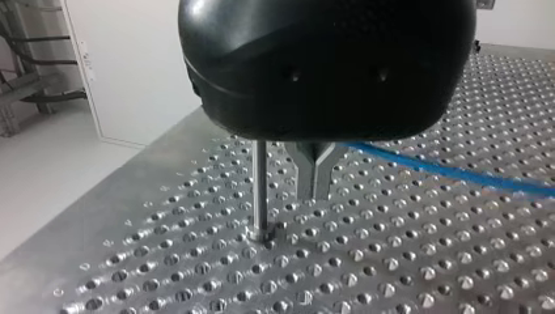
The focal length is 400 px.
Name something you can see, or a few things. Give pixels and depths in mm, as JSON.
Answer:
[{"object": "post", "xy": [261, 190], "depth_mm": 231}]

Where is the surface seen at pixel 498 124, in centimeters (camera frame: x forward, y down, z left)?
(38.5, -3.9, -20.9)

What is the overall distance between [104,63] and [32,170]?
50.1 centimetres

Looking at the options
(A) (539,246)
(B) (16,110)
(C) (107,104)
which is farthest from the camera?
(B) (16,110)

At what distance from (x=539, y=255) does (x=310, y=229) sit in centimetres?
13.8

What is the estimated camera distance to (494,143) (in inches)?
13.95

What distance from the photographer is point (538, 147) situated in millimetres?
350

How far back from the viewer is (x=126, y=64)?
4.912ft

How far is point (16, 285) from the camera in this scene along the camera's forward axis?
21.4cm

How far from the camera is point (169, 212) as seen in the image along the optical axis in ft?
0.881

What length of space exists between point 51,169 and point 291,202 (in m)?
1.559

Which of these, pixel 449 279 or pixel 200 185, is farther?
pixel 200 185

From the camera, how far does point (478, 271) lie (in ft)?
0.749

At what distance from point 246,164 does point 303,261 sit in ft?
0.368

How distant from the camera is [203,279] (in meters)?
0.220

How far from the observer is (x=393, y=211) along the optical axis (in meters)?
0.272

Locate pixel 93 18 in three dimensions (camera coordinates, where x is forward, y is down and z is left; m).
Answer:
(1.433, -0.527, 0.671)

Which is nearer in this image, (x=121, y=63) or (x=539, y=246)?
(x=539, y=246)
